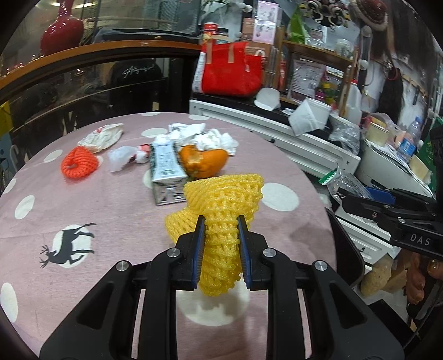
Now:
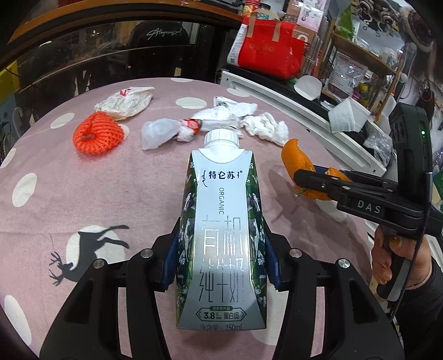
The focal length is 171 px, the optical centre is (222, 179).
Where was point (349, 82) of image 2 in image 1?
[308, 84]
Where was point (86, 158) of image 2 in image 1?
[71, 182]
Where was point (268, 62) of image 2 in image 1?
[227, 84]
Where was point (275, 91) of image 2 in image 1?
[236, 110]
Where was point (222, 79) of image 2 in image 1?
[191, 107]
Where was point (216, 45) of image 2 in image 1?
[186, 76]
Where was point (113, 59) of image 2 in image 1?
[97, 99]
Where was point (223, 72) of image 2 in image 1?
[190, 101]
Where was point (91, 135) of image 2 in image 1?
[74, 165]
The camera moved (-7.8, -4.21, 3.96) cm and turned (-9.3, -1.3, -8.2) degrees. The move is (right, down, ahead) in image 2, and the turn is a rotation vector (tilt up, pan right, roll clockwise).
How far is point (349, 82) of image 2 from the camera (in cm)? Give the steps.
Same point in image 1: (308, 84)
Lens distortion: too large to triangulate
Estimated depth ≈ 49.3 cm
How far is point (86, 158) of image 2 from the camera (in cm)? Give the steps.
Same point in image 1: (71, 182)
Lens distortion: too large to triangulate
Estimated depth ≈ 19.0 cm
